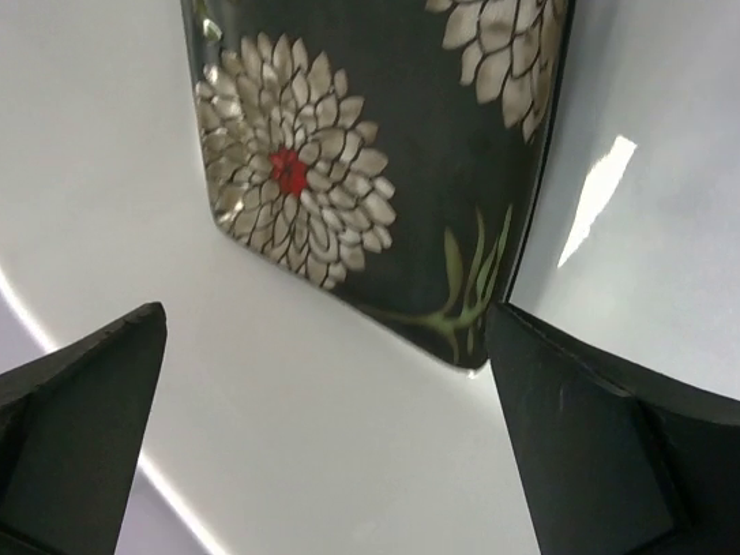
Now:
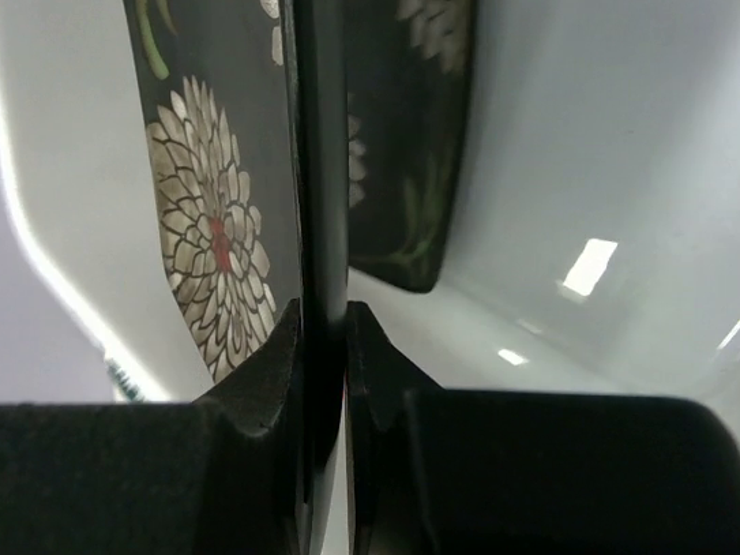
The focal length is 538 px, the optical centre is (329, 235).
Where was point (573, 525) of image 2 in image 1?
on the gripper
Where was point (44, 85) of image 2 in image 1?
[26, 108]
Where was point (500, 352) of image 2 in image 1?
hidden
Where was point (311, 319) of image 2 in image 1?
moved
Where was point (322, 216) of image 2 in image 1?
moved
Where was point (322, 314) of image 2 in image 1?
moved
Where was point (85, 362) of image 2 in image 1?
hidden
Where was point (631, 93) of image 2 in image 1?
out of view
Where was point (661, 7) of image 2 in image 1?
out of view
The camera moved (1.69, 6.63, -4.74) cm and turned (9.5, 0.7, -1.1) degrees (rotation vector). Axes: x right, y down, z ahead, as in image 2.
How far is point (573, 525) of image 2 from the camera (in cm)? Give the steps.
In image 1: it moves with the camera, so can't triangulate
Depth ≈ 3.0 cm
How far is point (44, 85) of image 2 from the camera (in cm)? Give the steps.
In image 1: (26, 108)
Lens distortion: small
Without the rotation = (26, 108) rotated by (-9.5, -0.7, 1.1) degrees = (27, 193)
Parallax in y = 193 − 85 = 108 px
Pixels from centre = 193 − 235 = -42 px
Depth = (focal length × move down − pixels from centre × move ahead) ÷ parallax = (538 × 6.63 − (-42) × (-4.74)) ÷ 108 = (3566.94 − 199.08) ÷ 108 = 3367.86 ÷ 108 = 31.2 cm
